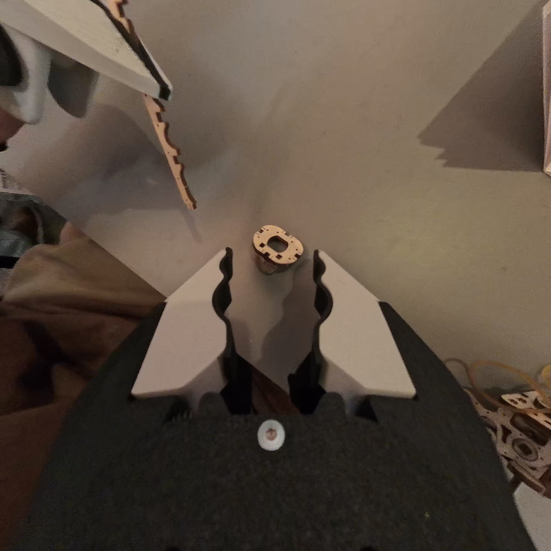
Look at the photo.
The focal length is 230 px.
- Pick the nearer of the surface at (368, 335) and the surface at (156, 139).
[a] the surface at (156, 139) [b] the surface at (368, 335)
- [b]
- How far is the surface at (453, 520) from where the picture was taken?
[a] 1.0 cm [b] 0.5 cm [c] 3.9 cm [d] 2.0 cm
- [c]
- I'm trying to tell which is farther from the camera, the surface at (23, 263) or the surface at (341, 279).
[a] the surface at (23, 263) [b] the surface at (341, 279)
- [a]
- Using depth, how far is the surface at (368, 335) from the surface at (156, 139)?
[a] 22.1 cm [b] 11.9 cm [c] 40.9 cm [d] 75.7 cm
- [a]
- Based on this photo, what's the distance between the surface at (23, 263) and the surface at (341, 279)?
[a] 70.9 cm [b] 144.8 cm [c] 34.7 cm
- [c]
